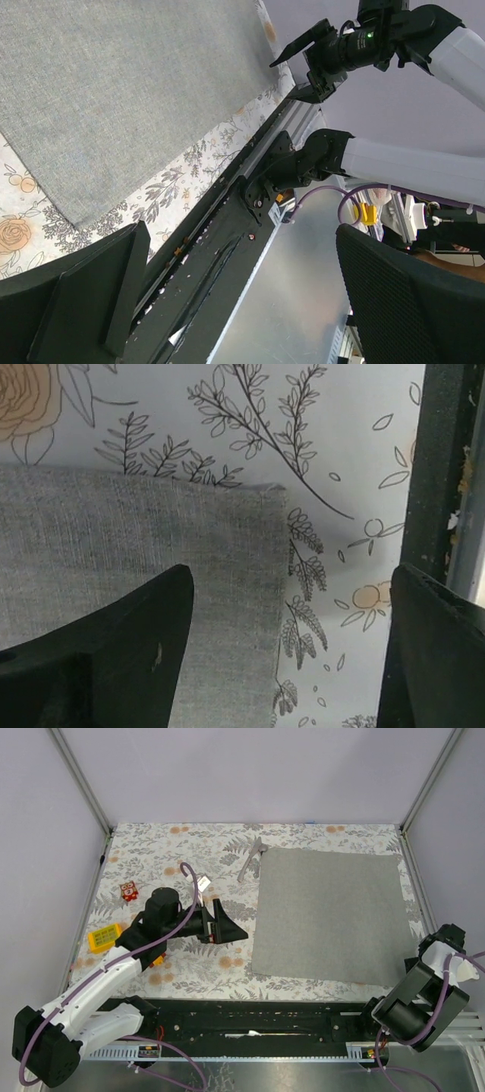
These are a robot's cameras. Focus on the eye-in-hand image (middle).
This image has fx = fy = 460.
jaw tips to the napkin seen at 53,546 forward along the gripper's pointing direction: 6 mm
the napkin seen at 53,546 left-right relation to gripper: left
